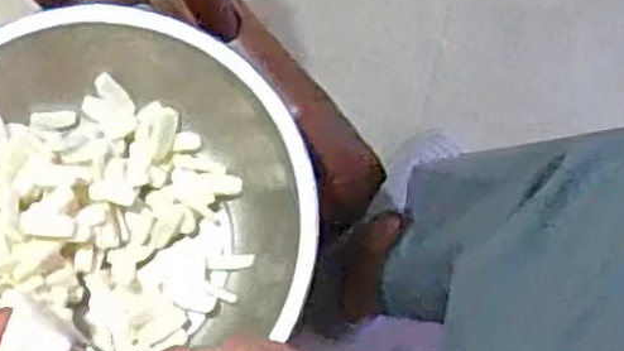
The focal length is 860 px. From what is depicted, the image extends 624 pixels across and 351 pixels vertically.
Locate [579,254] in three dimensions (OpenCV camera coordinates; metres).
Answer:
(0.151, 0.045, 0.502)

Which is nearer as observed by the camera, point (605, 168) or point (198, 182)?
point (605, 168)

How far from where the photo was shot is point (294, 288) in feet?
2.02

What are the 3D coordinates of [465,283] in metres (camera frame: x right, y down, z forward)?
(0.099, 0.070, 0.564)

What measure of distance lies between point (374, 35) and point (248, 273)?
50.5 centimetres

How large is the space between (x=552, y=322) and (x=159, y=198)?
33.8 cm

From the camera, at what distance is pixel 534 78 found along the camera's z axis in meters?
1.09

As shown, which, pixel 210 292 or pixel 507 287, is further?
pixel 210 292

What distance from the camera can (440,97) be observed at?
107.6 centimetres

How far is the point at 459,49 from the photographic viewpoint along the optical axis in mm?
1089

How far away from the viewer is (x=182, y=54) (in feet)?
2.26

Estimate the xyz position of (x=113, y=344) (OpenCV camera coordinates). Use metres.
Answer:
(-0.160, 0.136, 0.677)

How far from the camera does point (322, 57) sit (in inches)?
42.81

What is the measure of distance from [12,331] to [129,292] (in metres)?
0.21

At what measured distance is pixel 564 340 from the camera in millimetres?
486

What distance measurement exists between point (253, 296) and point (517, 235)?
221mm

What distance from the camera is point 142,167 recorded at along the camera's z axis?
697 millimetres

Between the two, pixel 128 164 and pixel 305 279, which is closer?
pixel 305 279

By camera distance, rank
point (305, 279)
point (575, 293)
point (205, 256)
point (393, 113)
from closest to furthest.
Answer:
point (575, 293) < point (305, 279) < point (205, 256) < point (393, 113)

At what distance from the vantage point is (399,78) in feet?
3.57

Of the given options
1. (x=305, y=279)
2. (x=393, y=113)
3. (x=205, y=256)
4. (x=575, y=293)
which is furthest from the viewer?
(x=393, y=113)

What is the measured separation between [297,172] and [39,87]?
24.5 centimetres

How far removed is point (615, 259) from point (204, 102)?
35.0 centimetres
